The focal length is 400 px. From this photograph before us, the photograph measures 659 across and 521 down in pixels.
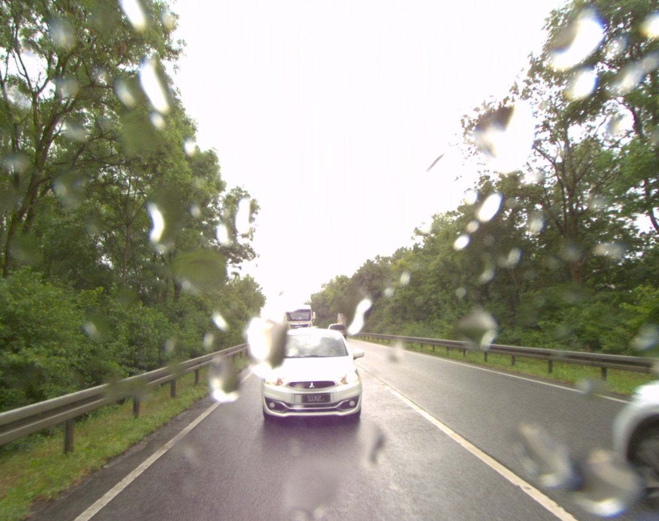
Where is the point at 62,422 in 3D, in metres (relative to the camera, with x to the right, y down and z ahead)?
(-3.17, 1.89, 4.29)

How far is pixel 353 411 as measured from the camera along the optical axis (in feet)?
20.7

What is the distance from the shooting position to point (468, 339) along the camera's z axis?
67.9ft

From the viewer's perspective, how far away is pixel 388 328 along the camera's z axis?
1454 inches

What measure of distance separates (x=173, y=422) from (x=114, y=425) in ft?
3.71

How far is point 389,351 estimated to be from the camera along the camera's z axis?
2361cm

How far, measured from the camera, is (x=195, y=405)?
7.79 metres

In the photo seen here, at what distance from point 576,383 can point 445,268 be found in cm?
2247

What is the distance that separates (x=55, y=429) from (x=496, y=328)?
19.3 m

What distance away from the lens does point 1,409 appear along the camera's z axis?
17.8 feet

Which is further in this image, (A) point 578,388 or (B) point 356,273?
(B) point 356,273

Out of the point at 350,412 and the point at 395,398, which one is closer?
the point at 350,412

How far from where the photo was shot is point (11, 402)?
5329 millimetres

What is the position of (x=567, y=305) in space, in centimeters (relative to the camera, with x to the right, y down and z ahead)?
(949, 188, 1656)

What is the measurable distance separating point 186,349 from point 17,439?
948 centimetres

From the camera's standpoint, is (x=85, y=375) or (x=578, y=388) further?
(x=578, y=388)

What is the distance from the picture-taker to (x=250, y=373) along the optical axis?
1393 centimetres

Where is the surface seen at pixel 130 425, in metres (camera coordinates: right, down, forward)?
(-3.35, 2.74, 6.15)

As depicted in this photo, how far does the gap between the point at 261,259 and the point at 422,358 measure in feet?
31.9

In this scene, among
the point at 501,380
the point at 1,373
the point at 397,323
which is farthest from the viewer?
the point at 397,323

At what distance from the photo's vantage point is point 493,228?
22.4m

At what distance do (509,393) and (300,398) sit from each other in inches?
230

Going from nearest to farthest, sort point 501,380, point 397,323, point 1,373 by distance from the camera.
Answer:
point 1,373
point 501,380
point 397,323
